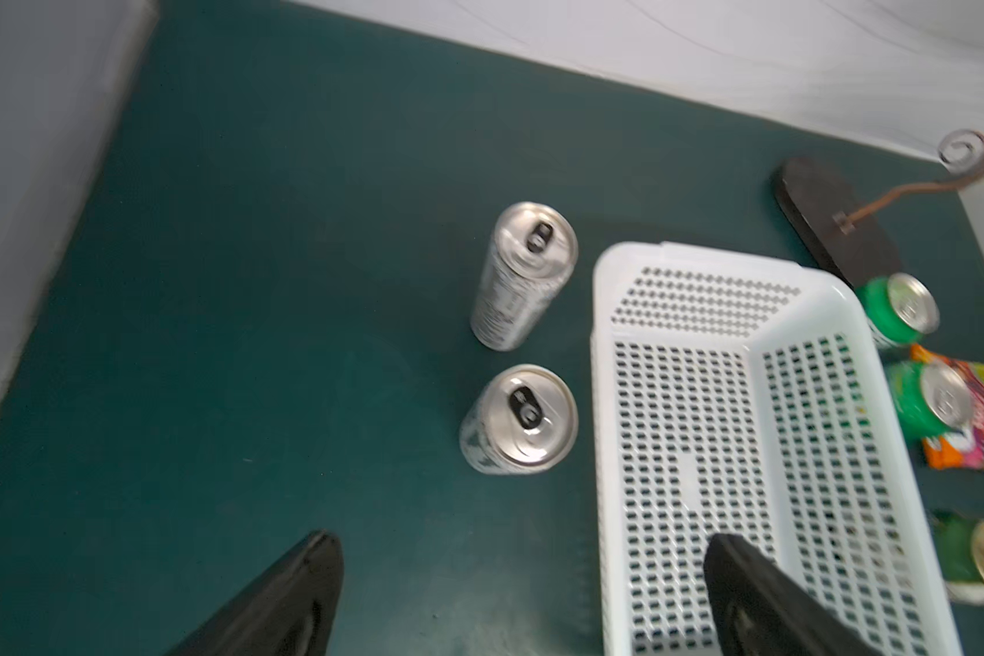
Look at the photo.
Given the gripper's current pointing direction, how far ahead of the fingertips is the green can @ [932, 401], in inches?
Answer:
8.1
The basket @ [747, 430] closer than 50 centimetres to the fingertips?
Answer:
Yes.
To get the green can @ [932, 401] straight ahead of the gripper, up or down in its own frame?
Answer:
down
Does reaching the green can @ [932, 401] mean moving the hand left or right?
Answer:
right
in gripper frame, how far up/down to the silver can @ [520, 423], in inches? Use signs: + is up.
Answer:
-1.9
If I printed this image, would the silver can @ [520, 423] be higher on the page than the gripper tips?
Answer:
Yes.
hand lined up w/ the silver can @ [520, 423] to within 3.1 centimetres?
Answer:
No.
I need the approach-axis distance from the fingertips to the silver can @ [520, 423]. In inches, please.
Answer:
4.4
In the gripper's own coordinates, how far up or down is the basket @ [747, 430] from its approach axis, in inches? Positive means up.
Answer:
-6.8
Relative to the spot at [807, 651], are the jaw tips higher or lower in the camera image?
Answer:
Higher.
